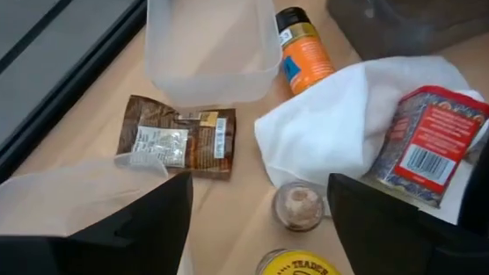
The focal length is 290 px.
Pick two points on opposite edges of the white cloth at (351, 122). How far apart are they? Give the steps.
Physical span ≈ 21.6 cm
Edge pixels: (268, 171), (451, 64)
Apparent span = √((451 - 268)² + (171 - 64)²) = 212 px
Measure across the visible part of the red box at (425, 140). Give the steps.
Physical span ≈ 6.1 cm
Edge pixels: (391, 124), (462, 158)
Apparent span = √((462 - 391)² + (158 - 124)²) = 79 px
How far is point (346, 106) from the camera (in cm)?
23.0
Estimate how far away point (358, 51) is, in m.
0.32
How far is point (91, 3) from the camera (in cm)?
140.6
